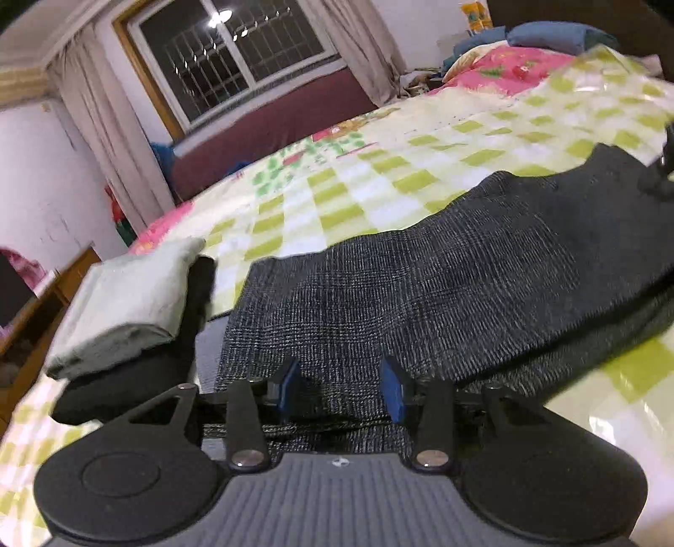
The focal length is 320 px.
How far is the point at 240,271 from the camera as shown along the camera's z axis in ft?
1.186

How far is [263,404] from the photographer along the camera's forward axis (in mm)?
95

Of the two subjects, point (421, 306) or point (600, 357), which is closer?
point (600, 357)

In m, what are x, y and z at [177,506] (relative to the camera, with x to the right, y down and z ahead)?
(-0.029, 0.039, 0.041)

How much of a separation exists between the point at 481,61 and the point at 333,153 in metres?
0.696

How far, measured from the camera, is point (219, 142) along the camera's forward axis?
6.481 ft

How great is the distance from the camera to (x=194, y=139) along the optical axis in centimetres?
203.5

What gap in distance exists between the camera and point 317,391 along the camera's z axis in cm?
14.4

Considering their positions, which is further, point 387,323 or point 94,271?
point 94,271

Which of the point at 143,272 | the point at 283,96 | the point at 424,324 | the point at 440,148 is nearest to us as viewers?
the point at 424,324

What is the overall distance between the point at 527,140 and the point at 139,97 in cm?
272.8

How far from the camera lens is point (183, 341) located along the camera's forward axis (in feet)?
0.868

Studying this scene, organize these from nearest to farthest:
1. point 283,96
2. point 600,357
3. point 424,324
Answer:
1. point 600,357
2. point 424,324
3. point 283,96

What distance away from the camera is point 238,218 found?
586 millimetres

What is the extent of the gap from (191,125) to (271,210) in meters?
2.274

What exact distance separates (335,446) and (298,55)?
2.593m

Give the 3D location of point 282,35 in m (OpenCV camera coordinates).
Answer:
(-0.451, -1.972, 1.796)

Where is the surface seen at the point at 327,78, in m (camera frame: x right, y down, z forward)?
(-0.097, -1.452, 1.790)

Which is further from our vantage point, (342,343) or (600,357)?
(342,343)

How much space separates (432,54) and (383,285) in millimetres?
2463

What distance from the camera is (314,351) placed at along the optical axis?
160 millimetres

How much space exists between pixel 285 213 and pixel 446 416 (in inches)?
18.01

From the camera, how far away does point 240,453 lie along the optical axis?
0.061 metres
